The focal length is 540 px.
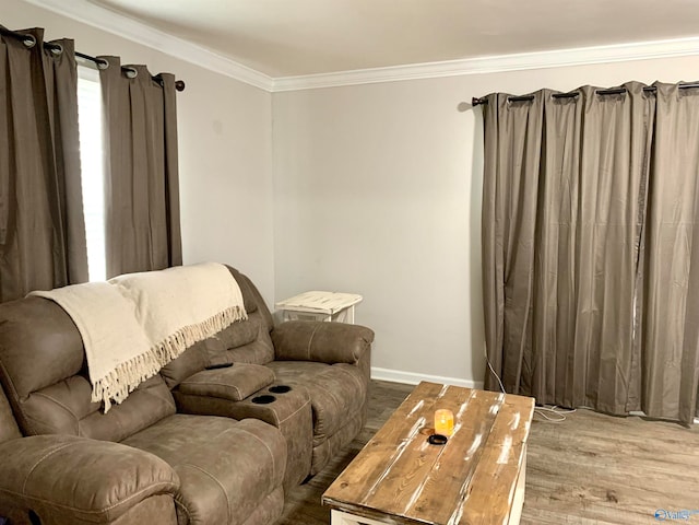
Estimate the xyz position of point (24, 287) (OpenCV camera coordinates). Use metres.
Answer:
(-1.47, 0.11, 2.45)

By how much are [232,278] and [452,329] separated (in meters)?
1.78

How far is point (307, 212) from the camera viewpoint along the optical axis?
4582 mm

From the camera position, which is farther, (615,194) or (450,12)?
(615,194)

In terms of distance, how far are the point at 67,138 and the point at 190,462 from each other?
1646 mm

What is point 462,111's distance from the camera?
3.99m

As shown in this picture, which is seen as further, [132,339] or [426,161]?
[426,161]

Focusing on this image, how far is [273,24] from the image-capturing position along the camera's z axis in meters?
3.09

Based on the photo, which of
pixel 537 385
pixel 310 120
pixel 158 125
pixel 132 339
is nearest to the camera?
pixel 132 339

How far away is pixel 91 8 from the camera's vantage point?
2.81 meters

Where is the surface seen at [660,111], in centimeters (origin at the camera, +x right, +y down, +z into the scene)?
(193, -94, 337)

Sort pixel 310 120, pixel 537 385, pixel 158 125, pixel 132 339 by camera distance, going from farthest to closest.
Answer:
pixel 310 120, pixel 537 385, pixel 158 125, pixel 132 339

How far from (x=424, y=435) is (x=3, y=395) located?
1.67 m

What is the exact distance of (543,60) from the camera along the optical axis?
3709 mm

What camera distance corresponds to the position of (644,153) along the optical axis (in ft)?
11.4

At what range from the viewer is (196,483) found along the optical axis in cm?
194

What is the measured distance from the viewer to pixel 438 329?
13.9 feet

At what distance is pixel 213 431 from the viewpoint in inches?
91.7

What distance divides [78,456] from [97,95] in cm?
203

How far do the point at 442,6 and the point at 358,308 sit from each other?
2.43 meters

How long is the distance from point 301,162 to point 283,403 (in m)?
2.47

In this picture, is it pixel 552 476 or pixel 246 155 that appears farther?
pixel 246 155

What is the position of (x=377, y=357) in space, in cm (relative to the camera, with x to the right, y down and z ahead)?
(23, 78, 448)
